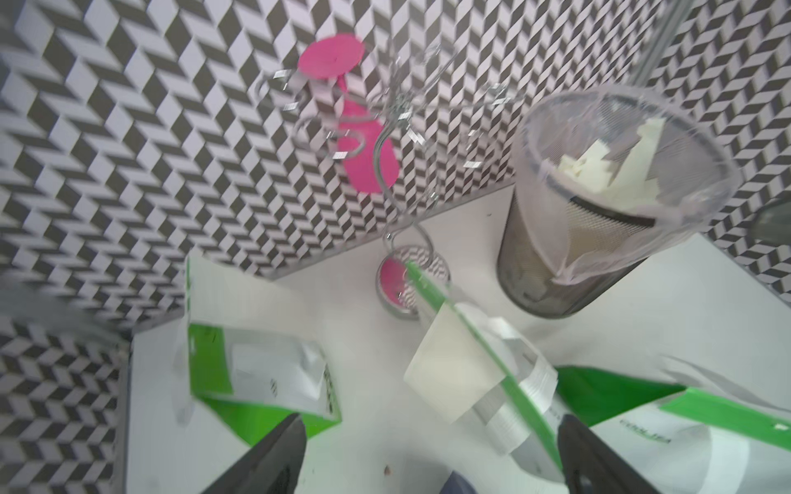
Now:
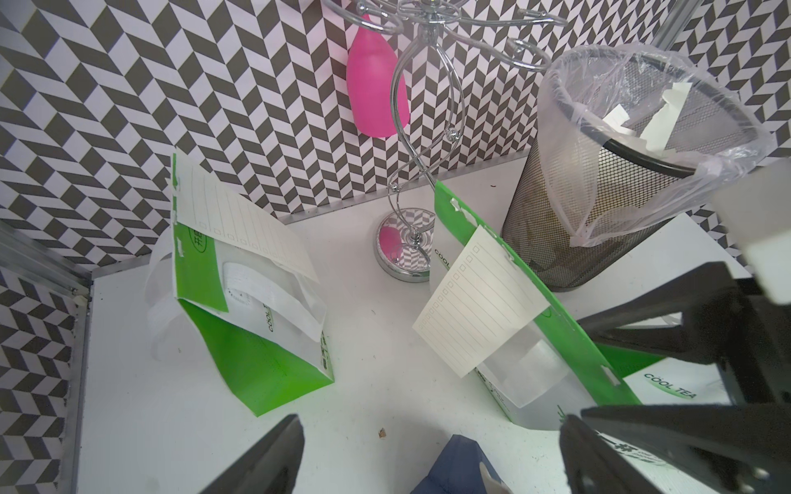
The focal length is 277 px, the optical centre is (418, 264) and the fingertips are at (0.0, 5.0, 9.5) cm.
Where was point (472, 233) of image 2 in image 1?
[439, 306]
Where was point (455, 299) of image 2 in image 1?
[434, 360]
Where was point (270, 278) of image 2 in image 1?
[273, 349]
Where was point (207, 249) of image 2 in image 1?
[217, 338]
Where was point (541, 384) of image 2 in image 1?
[520, 432]
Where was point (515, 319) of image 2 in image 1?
[485, 381]
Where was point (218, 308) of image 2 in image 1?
[225, 392]
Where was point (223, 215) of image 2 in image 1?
[231, 303]
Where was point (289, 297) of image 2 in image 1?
[290, 364]
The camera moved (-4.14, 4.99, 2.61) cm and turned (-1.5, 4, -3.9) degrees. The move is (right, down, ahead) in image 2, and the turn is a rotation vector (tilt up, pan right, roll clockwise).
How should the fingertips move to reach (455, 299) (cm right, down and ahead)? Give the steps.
Same point in image 1: (434, 360)
Lens distortion: small, but non-square pixels can throw off triangulation
Depth ≈ 24.8 cm
Right of the camera ≈ 3.3 cm
Down from the camera ≈ 2.9 cm
Offset = (right, down, depth) − fingertips = (3.3, 2.9, 24.8) − (0.0, 5.0, 9.5) = (3.3, -2.1, 15.3) cm
Would closing now pinch that exact spot? no
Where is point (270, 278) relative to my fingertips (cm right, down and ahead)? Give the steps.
Same point in image 1: (273, 349)
Lens distortion: small, but non-square pixels can throw off triangulation
Depth ≈ 24.3 cm
Right of the camera ≈ -13.1 cm
Down from the camera ≈ 1.1 cm
Offset = (right, down, depth) − fingertips = (-13.1, 1.1, 24.3) − (0.0, 5.0, 9.5) = (-13.1, -3.9, 14.8) cm
Would closing now pinch that exact spot? no
